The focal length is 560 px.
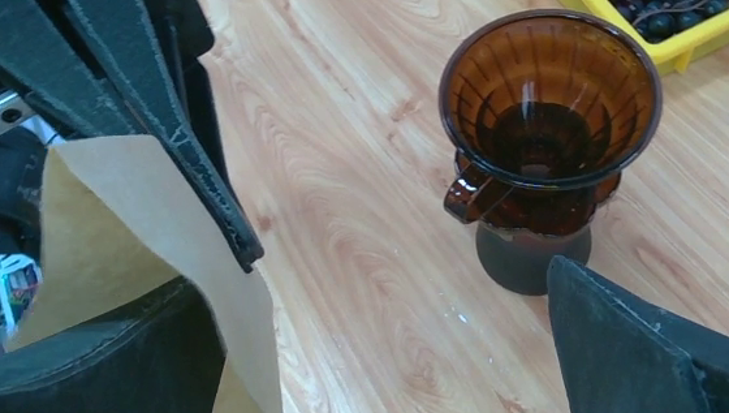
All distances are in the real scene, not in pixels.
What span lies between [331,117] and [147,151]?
0.430 meters

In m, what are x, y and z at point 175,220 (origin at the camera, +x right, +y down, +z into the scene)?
(-0.042, 0.003, 0.126)

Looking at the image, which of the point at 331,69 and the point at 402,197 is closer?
the point at 402,197

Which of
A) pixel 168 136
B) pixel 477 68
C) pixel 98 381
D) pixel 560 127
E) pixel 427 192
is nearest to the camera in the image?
pixel 98 381

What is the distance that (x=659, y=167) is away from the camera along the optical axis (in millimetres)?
456

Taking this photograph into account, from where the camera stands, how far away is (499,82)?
0.308 m

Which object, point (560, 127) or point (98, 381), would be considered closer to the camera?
point (98, 381)

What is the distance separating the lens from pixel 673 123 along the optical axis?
1.544 feet

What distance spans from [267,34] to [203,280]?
54.2 cm

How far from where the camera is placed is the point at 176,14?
0.177 meters

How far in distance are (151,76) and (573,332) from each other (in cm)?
11.7

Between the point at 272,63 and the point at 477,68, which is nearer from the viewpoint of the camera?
the point at 477,68

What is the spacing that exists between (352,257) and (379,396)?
0.118 meters

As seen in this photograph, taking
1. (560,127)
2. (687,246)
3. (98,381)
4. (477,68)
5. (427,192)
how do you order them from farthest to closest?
(427,192) → (687,246) → (560,127) → (477,68) → (98,381)

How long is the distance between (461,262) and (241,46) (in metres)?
0.351

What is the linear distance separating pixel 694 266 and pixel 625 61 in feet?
0.722

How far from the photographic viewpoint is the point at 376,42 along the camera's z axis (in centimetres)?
58.4

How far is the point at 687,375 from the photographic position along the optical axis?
7.6 centimetres

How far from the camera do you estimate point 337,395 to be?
0.431 metres

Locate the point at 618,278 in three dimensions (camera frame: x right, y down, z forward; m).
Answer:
(0.198, 0.056, 0.422)

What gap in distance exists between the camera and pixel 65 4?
13.2 centimetres

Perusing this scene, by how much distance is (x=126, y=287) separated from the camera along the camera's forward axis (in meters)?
0.125

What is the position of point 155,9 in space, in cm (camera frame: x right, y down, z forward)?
(-6.2, -5.8, 16.8)
